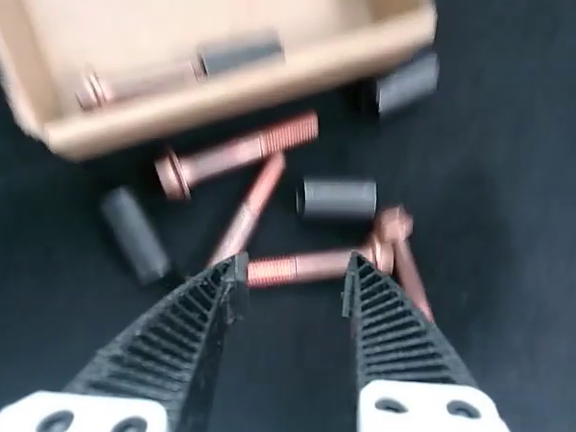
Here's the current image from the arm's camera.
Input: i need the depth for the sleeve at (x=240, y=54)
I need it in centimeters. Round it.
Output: Estimated at 19 cm.
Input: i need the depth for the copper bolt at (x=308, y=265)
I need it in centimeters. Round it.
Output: Estimated at 19 cm.
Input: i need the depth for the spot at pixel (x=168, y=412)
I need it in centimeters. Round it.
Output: Estimated at 8 cm.
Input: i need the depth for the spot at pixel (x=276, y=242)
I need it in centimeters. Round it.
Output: Estimated at 19 cm.
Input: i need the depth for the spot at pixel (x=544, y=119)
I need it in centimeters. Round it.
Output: Estimated at 23 cm.
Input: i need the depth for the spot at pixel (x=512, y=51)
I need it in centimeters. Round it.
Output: Estimated at 23 cm.
